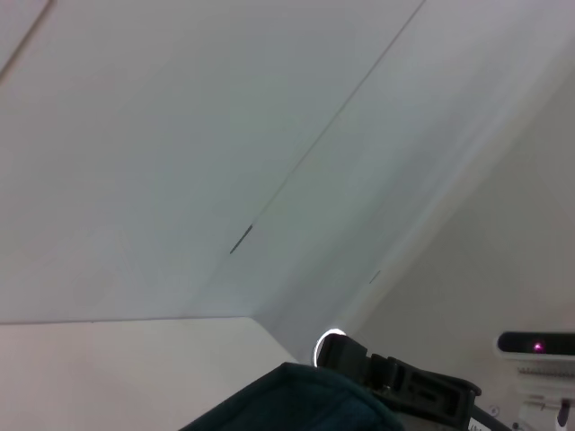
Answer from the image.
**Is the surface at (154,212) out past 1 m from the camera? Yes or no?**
No

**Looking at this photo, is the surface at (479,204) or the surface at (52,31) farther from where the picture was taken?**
The surface at (479,204)

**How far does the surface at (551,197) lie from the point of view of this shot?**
1.601 m

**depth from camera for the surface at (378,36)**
0.565 m

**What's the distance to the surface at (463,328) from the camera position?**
1.623 m

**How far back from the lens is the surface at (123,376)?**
0.493 m

